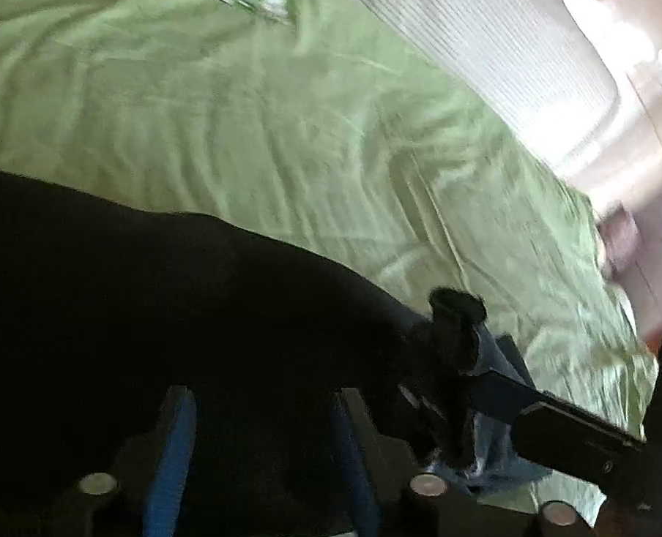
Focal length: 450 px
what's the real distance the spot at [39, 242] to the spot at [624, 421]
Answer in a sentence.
The distance of the spot at [39, 242] from the spot at [624, 421] is about 0.64m.
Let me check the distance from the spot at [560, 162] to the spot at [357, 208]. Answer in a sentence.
From the spot at [560, 162] to the spot at [357, 208] it is 0.84m.
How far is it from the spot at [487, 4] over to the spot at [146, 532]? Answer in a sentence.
The segment joining the spot at [487, 4] and the spot at [146, 532] has a length of 0.81m.
